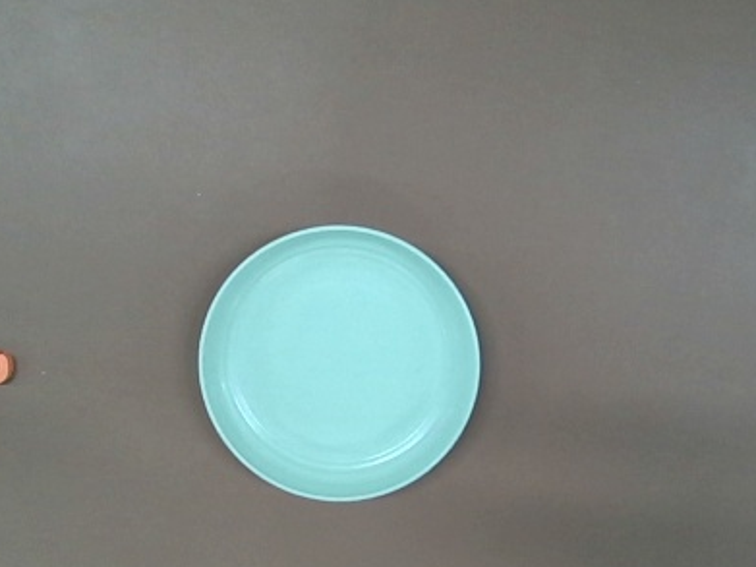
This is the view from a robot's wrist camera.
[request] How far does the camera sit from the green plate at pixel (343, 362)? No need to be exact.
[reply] 55 centimetres
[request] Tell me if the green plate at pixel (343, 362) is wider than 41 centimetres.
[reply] no
